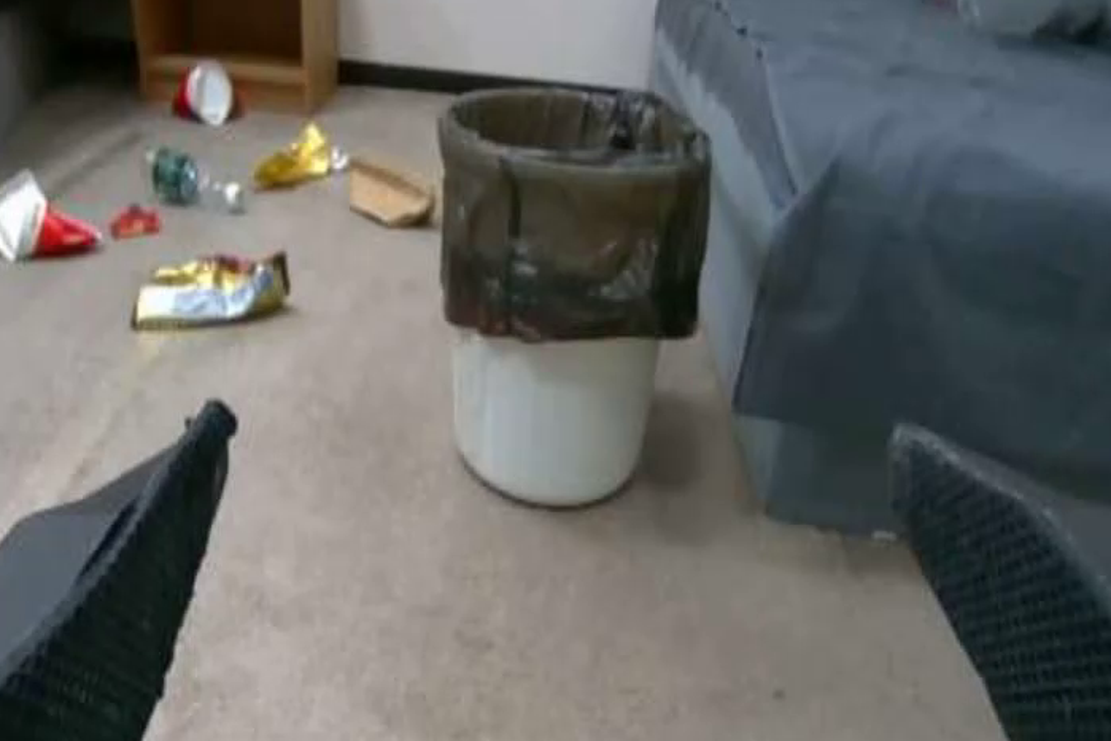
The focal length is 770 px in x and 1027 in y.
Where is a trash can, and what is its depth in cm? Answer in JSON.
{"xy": [574, 188], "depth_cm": 61.3}
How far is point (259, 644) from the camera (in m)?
0.595
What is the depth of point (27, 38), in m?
1.565
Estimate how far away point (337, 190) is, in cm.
137.7
